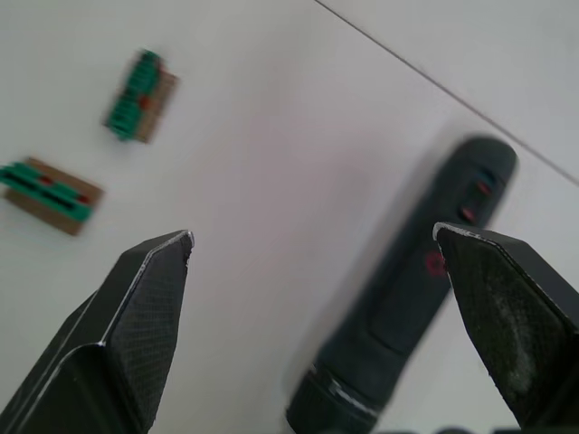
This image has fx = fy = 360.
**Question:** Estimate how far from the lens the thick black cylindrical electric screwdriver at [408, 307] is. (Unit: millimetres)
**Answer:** 169 mm

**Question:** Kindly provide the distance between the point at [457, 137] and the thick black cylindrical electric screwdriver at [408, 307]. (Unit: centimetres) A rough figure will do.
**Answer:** 11 cm

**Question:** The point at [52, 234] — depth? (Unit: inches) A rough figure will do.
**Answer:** 7 in

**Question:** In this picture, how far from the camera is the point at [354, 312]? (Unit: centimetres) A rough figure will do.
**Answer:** 18 cm

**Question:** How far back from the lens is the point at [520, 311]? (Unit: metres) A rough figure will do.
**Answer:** 0.07 m

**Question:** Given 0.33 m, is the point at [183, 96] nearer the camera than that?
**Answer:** yes

